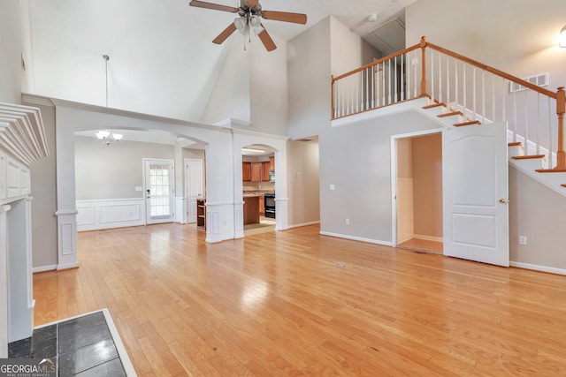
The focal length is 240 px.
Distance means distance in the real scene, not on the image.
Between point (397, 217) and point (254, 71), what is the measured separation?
461cm

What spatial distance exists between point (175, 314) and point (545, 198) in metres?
4.68

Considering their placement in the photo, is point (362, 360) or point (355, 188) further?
point (355, 188)

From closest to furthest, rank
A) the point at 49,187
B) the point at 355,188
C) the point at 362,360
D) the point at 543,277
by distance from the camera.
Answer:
1. the point at 362,360
2. the point at 543,277
3. the point at 49,187
4. the point at 355,188

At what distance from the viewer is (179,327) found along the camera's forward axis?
2.09m

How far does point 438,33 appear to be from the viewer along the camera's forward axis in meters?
4.83

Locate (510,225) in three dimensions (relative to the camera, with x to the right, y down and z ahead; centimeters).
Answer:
(323, 53, 346)

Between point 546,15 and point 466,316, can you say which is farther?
point 546,15

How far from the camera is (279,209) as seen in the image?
254 inches

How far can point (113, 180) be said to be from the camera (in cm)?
716

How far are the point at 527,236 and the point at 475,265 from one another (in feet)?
2.48

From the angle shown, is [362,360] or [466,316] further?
[466,316]

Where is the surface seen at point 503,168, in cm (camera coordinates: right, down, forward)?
(304, -28, 337)

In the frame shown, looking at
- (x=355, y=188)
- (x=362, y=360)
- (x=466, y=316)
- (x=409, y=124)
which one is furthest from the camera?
(x=355, y=188)

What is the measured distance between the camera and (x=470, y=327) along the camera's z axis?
2002 millimetres

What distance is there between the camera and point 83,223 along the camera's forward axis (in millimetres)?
6648

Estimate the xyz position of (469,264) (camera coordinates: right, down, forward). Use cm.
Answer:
(272, 111, 356)

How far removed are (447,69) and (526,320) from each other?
407cm

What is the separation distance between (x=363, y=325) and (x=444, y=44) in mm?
5395

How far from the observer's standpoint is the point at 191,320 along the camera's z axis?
7.22ft

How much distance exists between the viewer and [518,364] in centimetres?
160

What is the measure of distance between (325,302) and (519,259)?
2.99 meters

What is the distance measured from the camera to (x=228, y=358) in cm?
170
